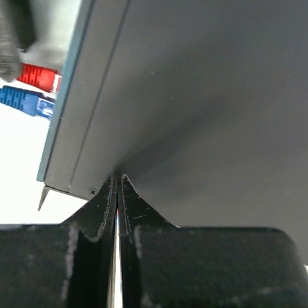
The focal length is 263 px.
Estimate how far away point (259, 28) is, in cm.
11.7
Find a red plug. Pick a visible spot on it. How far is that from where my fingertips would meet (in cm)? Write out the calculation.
Where the fingertips would meet: at (117, 179), depth: about 14.9 cm
Red plug: at (38, 76), depth: about 15.0 cm
Forward = object depth - fingertip depth = 15.0 - 14.9 = 0.1 cm
Right of the fingertips: about -4.5 cm
Down from the fingertips: about -5.9 cm
Straight-line distance = sqrt(forward^2 + right^2 + down^2) = sqrt(0.1^2 + (-4.5)^2 + (-5.9)^2) = 7.4 cm
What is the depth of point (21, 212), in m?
0.21
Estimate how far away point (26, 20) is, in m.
0.15
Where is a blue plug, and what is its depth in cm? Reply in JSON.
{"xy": [26, 102], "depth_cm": 13.7}
